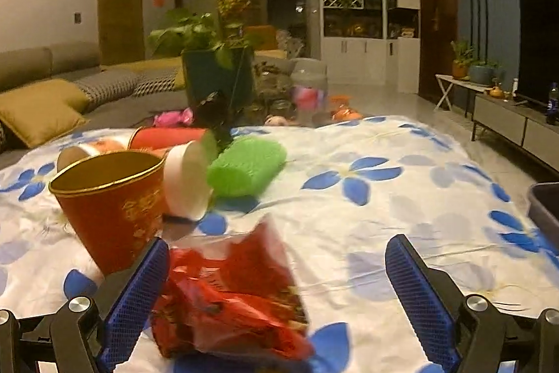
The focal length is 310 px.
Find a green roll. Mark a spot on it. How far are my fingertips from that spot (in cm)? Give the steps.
Where the fingertips would meet: pixel (279, 247), depth ≈ 12.9 cm
Green roll: pixel (246, 167), depth ≈ 29.3 cm
Forward = object depth - fingertip depth = 29.3 - 12.9 = 16.4 cm
Right of the fingertips ≈ -3.1 cm
Down from the fingertips ≈ -3.1 cm
Total distance = sqrt(forward^2 + right^2 + down^2) = sqrt(16.4^2 + (-3.1)^2 + (-3.1)^2) = 17.0 cm
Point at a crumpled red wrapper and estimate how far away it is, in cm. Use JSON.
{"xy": [228, 309], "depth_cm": 12.8}
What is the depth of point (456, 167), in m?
0.313
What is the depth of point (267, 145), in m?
0.367
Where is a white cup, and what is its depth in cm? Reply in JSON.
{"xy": [189, 185], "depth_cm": 25.5}
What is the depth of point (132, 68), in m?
2.275
